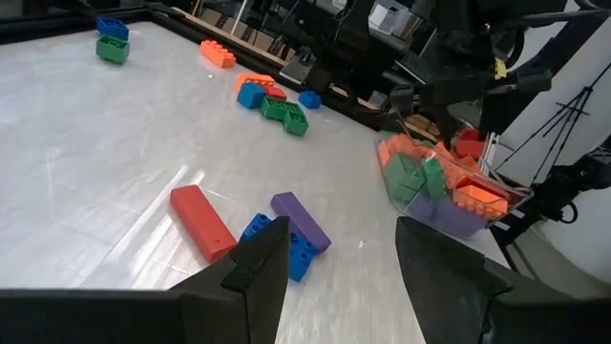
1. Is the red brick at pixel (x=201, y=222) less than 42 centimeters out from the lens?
Yes.
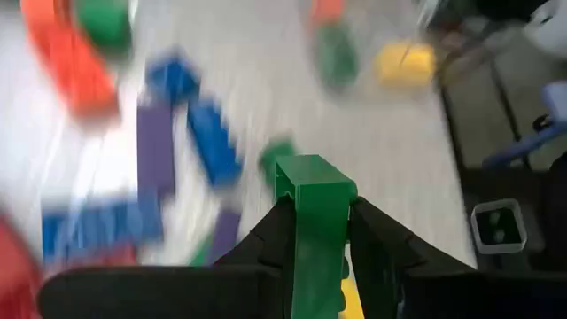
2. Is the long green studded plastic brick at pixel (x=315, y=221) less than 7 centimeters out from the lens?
No.
